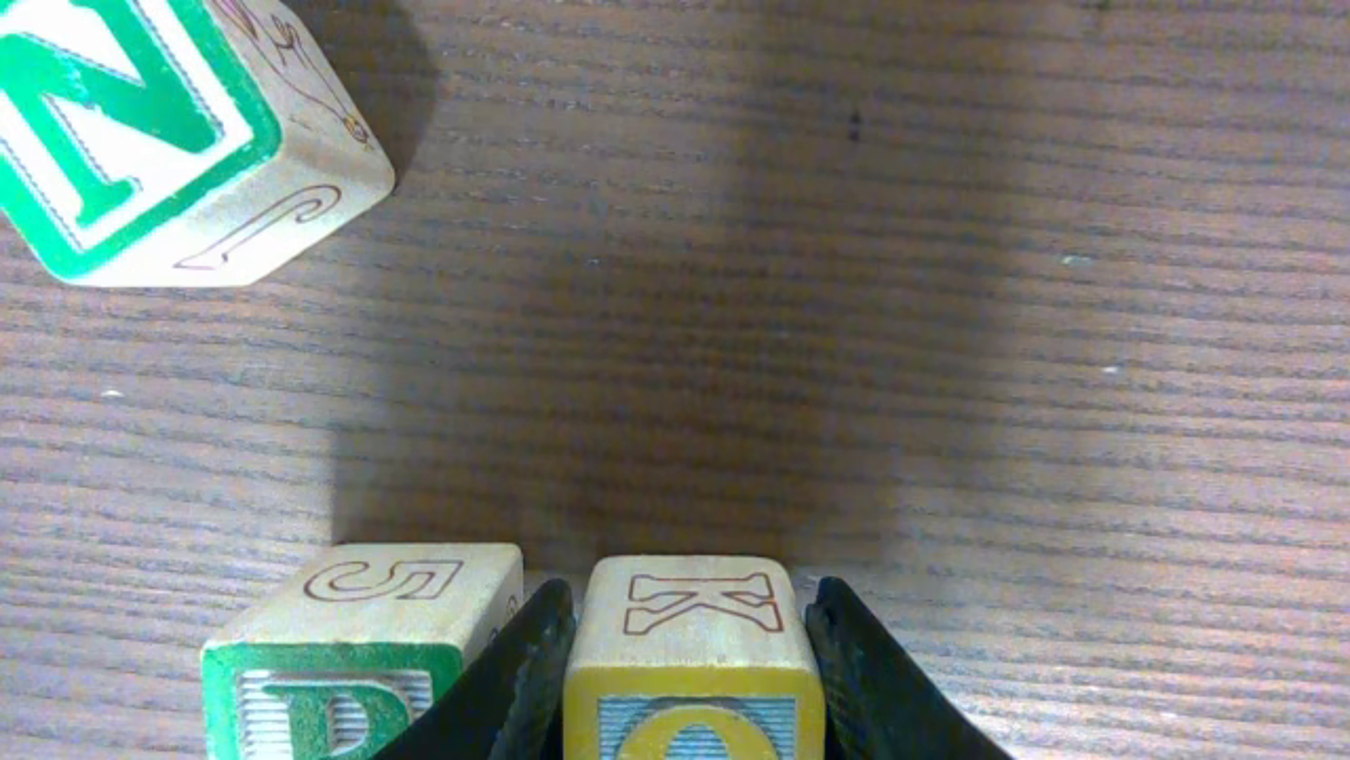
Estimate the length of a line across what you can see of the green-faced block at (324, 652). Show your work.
Actual size ≈ 3.1 cm
Opposite edges: (201, 652), (479, 652)
Apparent size = 479 - 201 = 278 px
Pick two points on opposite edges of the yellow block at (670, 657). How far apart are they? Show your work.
Actual size ≈ 2.7 cm
Opposite edges: (568, 657), (813, 657)
Apparent size = 813 - 568 = 245 px
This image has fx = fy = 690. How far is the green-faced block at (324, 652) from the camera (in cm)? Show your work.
Depth = focal length * actual size / apparent size = 690 * 3.1 / 278 = 7.7 cm
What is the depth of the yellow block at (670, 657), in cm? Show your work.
Depth = focal length * actual size / apparent size = 690 * 2.7 / 245 = 7.6 cm
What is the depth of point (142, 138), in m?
0.069
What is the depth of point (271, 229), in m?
0.085
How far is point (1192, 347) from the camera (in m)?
0.103
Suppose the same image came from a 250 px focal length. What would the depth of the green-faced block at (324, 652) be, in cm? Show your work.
Depth = focal length * actual size / apparent size = 250 * 3.1 / 278 = 2.8 cm
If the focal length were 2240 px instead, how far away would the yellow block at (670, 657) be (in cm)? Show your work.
Depth = focal length * actual size / apparent size = 2240 * 2.7 / 245 = 24.7 cm
